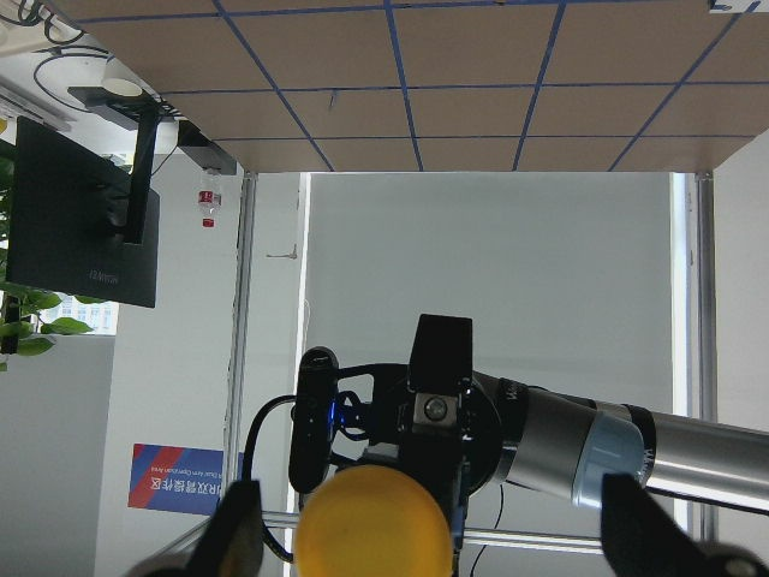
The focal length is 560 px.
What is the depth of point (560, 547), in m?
1.29
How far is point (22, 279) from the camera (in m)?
1.05
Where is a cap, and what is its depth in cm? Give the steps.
Position in the image: (374, 527)
Edges: (299, 521), (446, 521)
Size in pixels = 446 − 299 = 147 px
True size ≈ 4.7 cm
Depth = focal length × true size / size in pixels = 560 × 4.7 / 147 = 17.9 cm
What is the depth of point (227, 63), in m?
0.95
